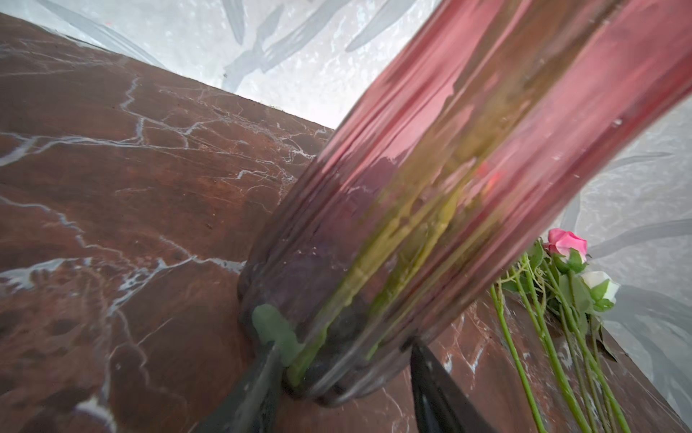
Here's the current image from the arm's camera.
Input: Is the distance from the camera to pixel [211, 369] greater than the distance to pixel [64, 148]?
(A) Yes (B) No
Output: B
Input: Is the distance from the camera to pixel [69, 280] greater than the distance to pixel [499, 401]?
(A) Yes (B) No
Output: B
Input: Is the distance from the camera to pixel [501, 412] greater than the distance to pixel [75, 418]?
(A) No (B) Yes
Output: B
